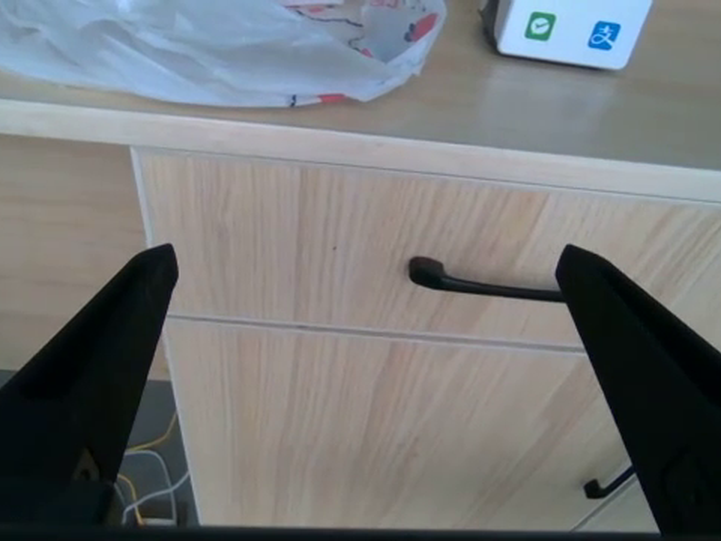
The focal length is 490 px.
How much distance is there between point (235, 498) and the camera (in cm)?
51.8

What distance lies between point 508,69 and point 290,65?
7.03 inches

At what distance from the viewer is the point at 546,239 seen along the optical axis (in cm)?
27.7

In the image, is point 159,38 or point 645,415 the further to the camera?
point 159,38

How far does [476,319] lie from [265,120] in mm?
180

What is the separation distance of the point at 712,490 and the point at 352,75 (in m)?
0.212

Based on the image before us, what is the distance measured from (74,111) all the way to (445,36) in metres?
0.274

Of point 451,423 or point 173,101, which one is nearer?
point 173,101

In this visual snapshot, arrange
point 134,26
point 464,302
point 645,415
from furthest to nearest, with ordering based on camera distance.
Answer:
point 464,302, point 134,26, point 645,415

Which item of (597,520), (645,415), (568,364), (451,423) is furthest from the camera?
(597,520)

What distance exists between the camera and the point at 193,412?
16.21 inches

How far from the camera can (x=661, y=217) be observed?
0.883ft

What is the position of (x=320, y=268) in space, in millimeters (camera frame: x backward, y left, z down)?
(-287, 23, -1)

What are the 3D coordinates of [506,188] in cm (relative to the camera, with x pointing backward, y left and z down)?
(-25.3, -7.4, -4.2)

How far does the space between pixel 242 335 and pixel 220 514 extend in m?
0.331

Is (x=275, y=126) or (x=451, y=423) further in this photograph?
(x=451, y=423)

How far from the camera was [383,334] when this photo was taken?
0.328 m

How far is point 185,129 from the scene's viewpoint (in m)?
0.237

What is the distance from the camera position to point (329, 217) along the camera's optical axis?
263 mm

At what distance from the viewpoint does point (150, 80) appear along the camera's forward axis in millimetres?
223

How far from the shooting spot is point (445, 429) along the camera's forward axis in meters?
0.416

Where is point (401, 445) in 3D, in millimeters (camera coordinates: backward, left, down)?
(-435, -37, 155)

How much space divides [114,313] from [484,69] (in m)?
0.305
